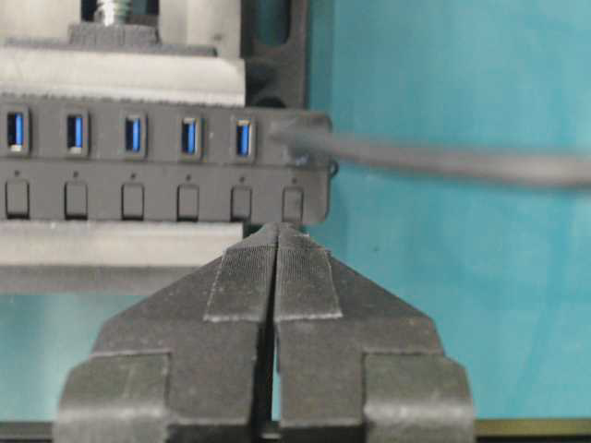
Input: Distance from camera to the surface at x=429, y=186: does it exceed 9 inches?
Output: Yes.
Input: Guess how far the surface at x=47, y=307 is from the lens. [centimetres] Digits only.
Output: 28.1
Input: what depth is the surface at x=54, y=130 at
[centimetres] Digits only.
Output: 22.0
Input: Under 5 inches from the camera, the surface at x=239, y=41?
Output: No.
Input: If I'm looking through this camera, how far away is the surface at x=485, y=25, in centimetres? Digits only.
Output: 29.5
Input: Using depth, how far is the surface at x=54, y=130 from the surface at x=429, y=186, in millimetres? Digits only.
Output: 176
